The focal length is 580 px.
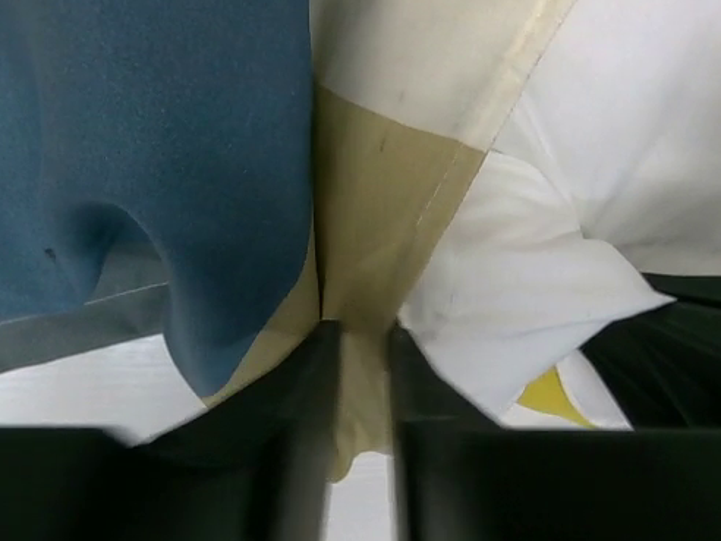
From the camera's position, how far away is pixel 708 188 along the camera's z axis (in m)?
0.229

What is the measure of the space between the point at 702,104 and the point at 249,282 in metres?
0.190

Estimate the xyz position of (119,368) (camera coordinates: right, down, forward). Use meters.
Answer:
(-0.098, 0.040, 0.235)

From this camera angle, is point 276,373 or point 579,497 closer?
point 579,497

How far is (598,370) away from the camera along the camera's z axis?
0.197 metres

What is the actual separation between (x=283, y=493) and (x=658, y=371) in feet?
0.492

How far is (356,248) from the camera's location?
13.7 centimetres

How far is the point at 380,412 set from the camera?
14.8 centimetres

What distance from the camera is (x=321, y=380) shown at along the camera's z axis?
0.109 metres

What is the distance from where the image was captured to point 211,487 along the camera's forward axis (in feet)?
0.141

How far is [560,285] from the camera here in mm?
166

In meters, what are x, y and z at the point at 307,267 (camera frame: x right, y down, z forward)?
(-0.013, -0.001, 0.146)

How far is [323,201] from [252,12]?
0.045 metres

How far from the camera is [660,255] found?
0.233 meters

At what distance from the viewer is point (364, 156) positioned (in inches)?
5.10

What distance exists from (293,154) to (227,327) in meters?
0.050

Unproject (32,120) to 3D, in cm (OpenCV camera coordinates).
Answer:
(-8.7, -4.0, 15.3)

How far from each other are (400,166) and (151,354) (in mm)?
158

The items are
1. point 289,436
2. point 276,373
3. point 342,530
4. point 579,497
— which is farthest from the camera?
point 342,530

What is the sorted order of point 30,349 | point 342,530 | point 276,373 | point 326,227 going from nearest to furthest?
point 276,373, point 326,227, point 30,349, point 342,530

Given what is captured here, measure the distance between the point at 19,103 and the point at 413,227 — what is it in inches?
4.30

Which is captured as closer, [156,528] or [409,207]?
[156,528]

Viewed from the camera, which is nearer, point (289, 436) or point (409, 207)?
point (289, 436)
